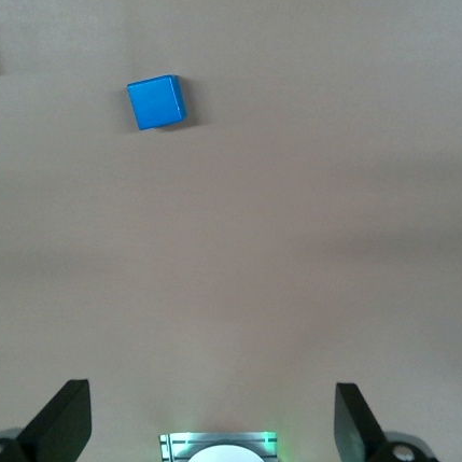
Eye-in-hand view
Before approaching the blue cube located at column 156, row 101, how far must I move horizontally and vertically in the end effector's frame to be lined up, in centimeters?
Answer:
Go 8.3 centimeters to the left and 17.7 centimeters up.
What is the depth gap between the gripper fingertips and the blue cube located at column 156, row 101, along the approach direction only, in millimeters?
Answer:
About 313 millimeters along the axis.
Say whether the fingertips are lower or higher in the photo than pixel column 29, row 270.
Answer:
The fingertips are lower in the photo.
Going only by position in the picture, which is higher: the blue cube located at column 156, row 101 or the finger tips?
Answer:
In the picture, the blue cube located at column 156, row 101 appears higher than the finger tips.
